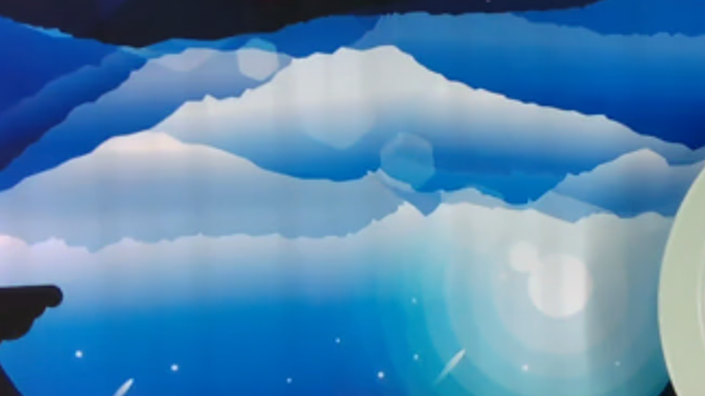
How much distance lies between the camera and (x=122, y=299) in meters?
0.465

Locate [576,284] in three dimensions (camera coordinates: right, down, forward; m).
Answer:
(0.103, 0.040, 0.444)

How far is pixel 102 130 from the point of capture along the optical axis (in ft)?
1.521

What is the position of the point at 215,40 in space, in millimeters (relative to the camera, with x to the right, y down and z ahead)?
(-62, -72, 457)

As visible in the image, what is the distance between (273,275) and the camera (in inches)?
18.03

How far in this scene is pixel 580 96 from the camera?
0.441 metres

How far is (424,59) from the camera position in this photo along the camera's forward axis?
0.448 m

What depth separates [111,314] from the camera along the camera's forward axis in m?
0.466

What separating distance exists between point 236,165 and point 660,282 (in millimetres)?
198

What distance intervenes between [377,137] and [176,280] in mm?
113

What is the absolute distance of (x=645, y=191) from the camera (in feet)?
1.442

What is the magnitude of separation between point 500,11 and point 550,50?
29 mm

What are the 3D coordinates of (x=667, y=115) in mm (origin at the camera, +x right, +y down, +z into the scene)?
(145, -38, 437)

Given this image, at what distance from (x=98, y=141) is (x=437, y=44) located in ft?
0.530

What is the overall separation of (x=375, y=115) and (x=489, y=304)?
0.335 feet

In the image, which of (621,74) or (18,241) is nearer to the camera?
(621,74)

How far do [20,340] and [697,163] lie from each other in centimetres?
32.2

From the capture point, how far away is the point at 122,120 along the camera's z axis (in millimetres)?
463

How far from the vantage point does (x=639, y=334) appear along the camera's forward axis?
44.2 centimetres
